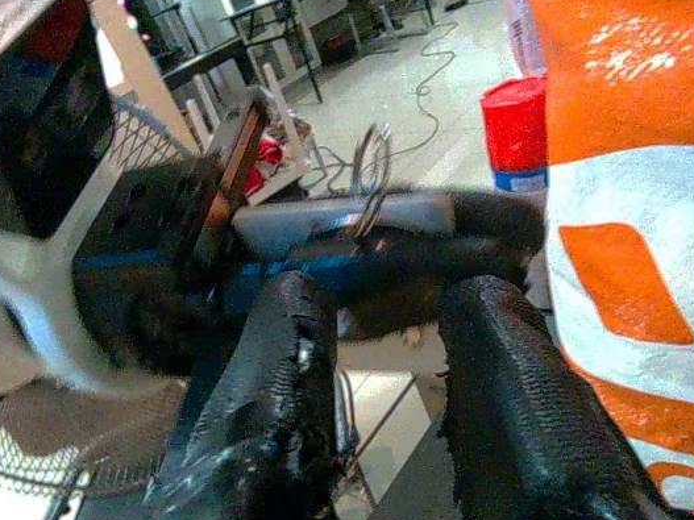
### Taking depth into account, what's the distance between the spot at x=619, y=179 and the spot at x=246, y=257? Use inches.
6.6 in.

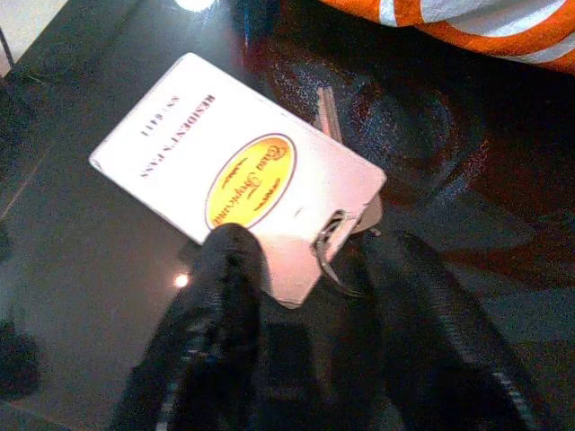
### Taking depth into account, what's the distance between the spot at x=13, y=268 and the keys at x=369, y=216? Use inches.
4.4 in.

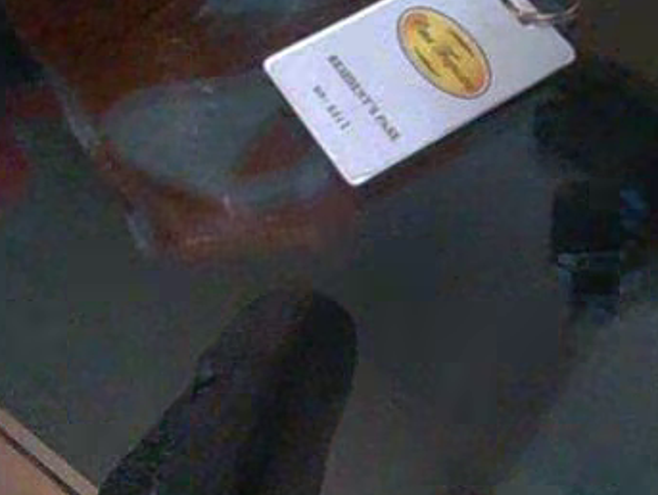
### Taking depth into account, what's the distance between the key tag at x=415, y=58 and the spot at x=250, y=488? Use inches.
8.1 in.

